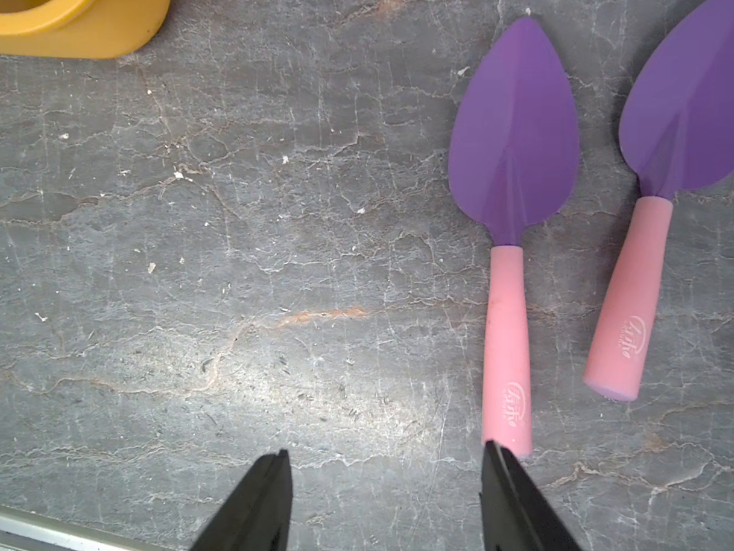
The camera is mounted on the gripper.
<question>A curtain drawn across the picture starting from the left side would cover which first, the purple leaf-bladed shovel at (513, 137) or the twin purple shovel at (699, 93)?</question>
<answer>The purple leaf-bladed shovel.</answer>
<question>Would nudging the twin purple shovel at (699, 93) a little to the left in the camera's view make the gap between the twin purple shovel at (699, 93) and the gripper smaller or larger?</question>
<answer>Smaller.</answer>
